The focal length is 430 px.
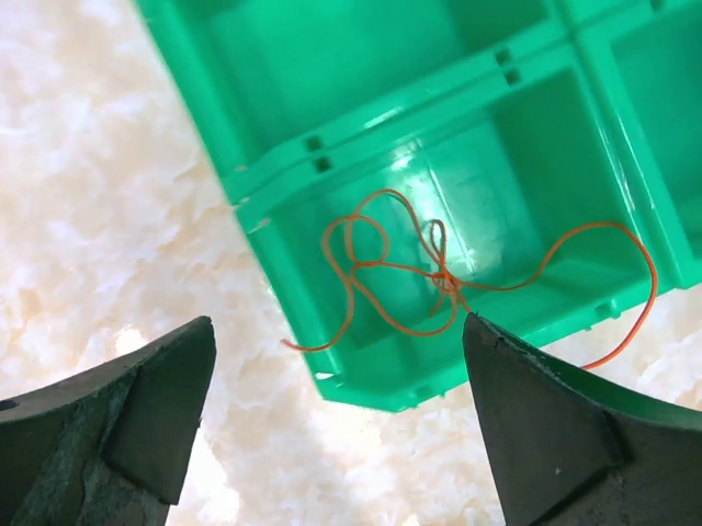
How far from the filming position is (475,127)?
0.257 meters

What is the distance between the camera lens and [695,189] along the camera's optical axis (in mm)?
260

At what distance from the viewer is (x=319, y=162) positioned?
188 millimetres

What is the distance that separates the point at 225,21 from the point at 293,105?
2.47 inches

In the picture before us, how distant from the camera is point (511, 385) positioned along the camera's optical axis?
10.8 cm

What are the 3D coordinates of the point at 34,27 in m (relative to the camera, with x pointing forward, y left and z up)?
(0.257, 0.191, 0.144)

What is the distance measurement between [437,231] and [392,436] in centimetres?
13.7

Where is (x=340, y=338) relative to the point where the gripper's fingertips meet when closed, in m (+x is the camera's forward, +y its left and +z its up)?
(0.094, 0.002, -0.020)

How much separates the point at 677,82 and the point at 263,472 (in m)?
0.356

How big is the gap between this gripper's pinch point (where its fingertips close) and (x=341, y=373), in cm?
8.9

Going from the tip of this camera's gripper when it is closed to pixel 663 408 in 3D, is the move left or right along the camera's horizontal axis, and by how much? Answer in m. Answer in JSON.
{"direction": "right", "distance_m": 0.059}

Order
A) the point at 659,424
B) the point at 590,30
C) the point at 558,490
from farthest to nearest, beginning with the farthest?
the point at 590,30 → the point at 558,490 → the point at 659,424

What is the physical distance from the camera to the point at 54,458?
66 mm

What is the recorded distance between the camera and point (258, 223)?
0.726 feet

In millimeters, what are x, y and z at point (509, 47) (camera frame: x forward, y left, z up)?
(180, -67, 93)

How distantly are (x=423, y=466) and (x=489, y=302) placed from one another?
0.121 m

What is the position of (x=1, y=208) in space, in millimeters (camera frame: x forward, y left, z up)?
(268, 221, 37)

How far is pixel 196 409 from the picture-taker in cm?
12.8

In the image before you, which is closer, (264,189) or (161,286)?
(264,189)

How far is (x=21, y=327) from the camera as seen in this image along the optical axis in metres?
0.276

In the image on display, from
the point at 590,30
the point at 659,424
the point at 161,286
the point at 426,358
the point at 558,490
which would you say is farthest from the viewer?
the point at 161,286

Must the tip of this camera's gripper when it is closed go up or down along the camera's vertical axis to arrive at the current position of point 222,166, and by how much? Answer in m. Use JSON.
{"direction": "up", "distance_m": 0.073}

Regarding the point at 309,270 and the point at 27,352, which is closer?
the point at 309,270

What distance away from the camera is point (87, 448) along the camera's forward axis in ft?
0.243

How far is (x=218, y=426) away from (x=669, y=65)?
1.176 feet

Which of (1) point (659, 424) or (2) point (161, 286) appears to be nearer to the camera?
(1) point (659, 424)

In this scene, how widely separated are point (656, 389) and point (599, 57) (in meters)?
0.217
